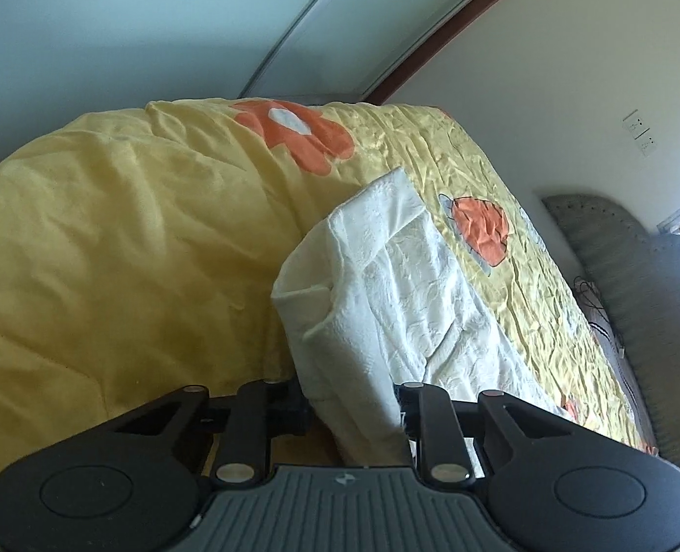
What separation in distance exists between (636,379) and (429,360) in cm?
179.2

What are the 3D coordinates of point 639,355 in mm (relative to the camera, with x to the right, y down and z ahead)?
(1368, 355, 1233)

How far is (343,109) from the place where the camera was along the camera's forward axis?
1.051 ft

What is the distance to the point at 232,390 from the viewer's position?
0.406ft

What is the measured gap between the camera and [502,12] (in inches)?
42.94

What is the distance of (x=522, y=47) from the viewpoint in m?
1.11

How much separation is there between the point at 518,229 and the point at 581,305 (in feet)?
2.65

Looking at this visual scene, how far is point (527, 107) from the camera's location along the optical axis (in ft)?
3.93

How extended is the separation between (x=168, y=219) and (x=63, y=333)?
0.07 meters

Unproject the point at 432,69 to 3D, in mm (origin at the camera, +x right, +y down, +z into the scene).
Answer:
(382, -861, 1318)

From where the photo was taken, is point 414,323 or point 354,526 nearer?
point 354,526

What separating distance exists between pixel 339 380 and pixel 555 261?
1.51 m

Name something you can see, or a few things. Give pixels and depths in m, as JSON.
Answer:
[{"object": "grey headboard", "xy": [643, 306], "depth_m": 1.174}, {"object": "big yellow mound", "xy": [104, 257], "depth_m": 0.113}]

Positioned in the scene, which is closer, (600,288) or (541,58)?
(541,58)

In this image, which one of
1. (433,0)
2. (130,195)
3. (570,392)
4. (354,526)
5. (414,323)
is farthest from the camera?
(433,0)

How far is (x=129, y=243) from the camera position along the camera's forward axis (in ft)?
0.40

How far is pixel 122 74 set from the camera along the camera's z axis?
17.47 inches

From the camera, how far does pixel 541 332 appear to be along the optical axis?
1.332 ft
